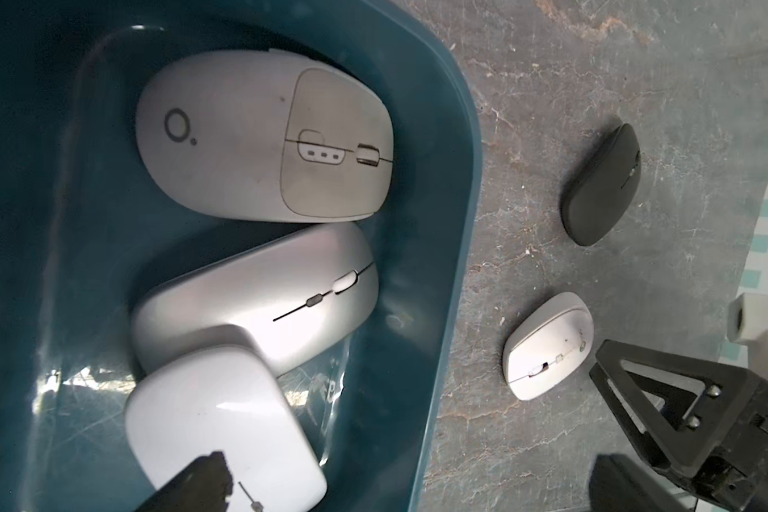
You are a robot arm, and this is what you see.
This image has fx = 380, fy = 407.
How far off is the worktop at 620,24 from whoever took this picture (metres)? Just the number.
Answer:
0.324
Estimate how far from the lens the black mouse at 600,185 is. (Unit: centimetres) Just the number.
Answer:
30.7
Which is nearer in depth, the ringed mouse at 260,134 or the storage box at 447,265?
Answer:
ringed mouse
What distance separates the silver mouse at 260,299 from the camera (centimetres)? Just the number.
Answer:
16.1
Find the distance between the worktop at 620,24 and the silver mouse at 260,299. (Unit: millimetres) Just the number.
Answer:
359
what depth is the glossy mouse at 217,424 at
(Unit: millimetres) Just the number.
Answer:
157
